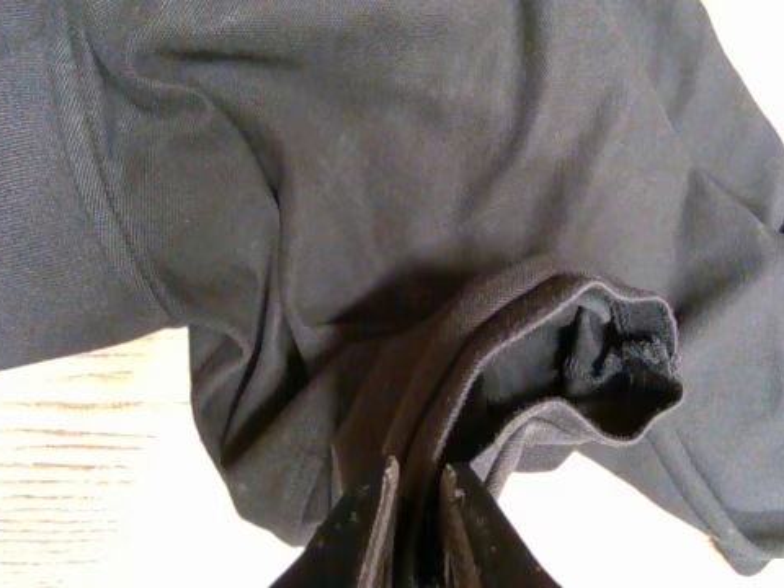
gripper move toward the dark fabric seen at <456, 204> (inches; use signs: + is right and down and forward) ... [+0.5, -0.6, +5.0]
